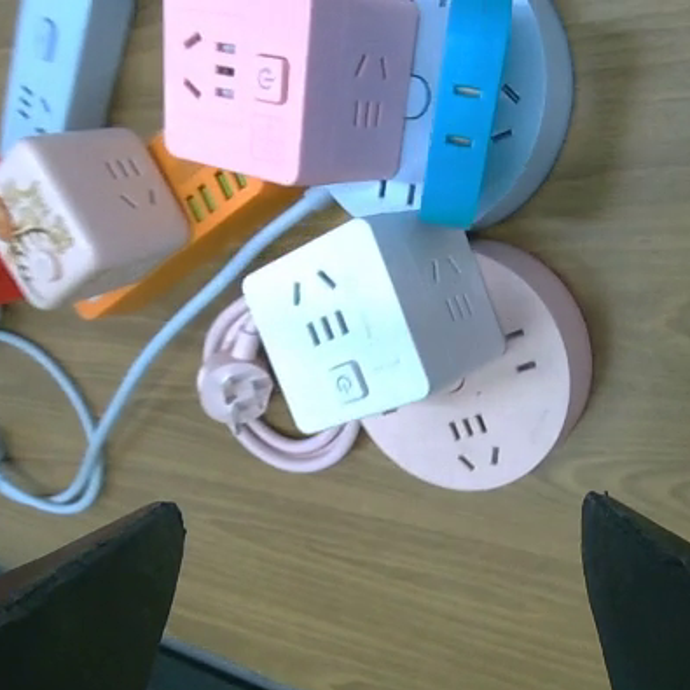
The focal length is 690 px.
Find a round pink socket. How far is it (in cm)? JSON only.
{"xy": [479, 435], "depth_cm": 27.5}
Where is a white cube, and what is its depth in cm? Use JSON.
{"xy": [75, 205], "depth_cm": 26.7}
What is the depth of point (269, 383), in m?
0.348
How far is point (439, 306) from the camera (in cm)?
22.0
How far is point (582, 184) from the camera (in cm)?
25.2
